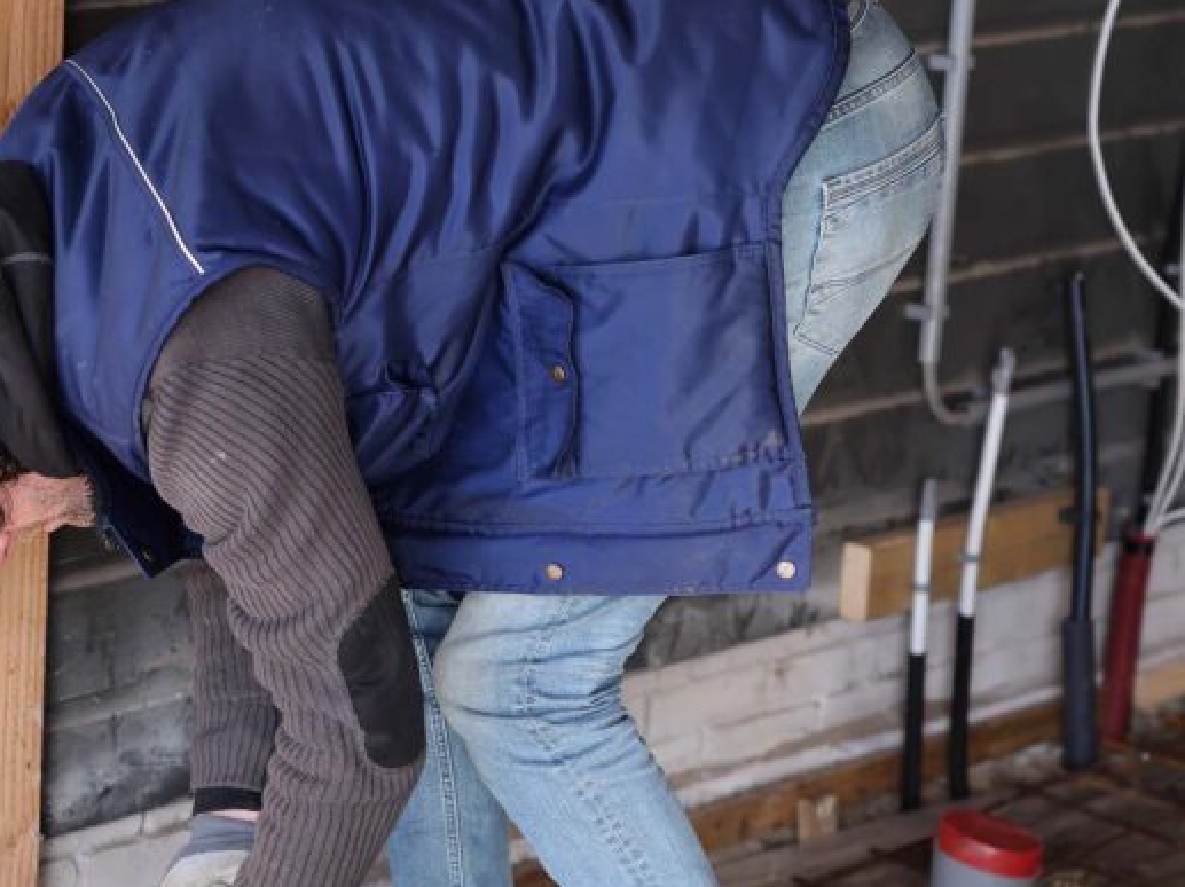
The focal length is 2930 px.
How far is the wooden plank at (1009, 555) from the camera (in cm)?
402.3
